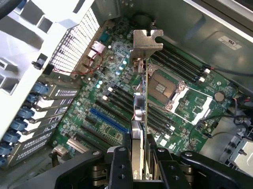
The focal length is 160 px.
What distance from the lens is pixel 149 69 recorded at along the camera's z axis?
1.064 ft

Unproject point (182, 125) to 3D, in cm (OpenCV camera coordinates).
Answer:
(11.8, 6.1, 32.6)

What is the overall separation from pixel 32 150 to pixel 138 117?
0.774ft

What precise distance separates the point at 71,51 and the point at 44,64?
0.075 meters

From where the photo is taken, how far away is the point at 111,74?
331 millimetres

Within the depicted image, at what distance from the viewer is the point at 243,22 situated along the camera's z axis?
175 millimetres

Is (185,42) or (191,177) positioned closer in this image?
(191,177)

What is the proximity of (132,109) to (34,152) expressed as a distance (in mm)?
208

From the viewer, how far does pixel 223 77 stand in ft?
1.057

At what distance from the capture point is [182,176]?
0.249 feet

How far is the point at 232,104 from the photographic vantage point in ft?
1.058

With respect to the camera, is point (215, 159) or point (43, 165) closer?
point (43, 165)

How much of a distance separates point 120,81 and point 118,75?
14mm

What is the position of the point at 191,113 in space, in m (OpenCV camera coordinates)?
(0.138, 0.037, 0.325)

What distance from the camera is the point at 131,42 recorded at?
0.329m

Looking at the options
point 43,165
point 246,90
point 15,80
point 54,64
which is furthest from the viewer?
point 15,80

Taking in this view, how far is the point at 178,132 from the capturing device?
327 millimetres
